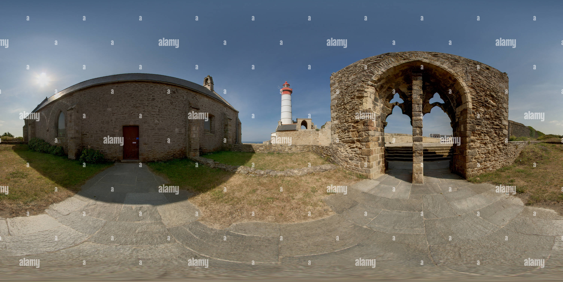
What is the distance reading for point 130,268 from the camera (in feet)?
9.57

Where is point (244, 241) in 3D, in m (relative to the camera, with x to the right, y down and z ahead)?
(-0.80, 2.20, 3.60)

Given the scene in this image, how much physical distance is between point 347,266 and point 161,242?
390cm

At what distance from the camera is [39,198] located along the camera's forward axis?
5383mm

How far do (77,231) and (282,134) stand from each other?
22.3m

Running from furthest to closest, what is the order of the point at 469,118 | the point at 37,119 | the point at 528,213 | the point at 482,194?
the point at 37,119, the point at 469,118, the point at 482,194, the point at 528,213

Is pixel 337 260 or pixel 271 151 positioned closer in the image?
pixel 337 260

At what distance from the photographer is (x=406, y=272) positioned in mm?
2844

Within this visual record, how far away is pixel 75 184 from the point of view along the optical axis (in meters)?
6.66

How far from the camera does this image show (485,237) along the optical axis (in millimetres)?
3645

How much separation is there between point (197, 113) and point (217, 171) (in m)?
5.69

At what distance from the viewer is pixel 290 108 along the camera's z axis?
33.5 metres

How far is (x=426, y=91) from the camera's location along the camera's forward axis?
27.5ft

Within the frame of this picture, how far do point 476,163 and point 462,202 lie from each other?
3497 mm

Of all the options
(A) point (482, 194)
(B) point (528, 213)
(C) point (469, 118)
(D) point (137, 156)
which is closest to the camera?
(B) point (528, 213)

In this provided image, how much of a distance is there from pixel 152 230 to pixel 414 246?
19.7ft

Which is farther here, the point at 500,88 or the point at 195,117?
the point at 195,117

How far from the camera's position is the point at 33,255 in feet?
10.5

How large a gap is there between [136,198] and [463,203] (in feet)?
34.9

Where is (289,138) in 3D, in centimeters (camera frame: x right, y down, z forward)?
(118, -33, 2489)

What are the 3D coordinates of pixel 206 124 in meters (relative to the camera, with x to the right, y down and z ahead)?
(-6.52, -1.47, 14.31)

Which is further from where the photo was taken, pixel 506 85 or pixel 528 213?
pixel 506 85

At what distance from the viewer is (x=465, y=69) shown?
22.9 feet
